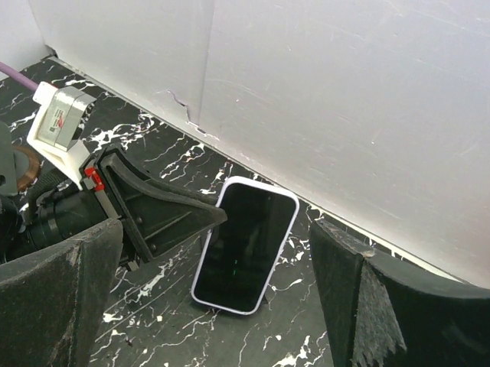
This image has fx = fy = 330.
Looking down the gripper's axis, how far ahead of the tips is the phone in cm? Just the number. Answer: 8.7
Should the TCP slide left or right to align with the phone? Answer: right
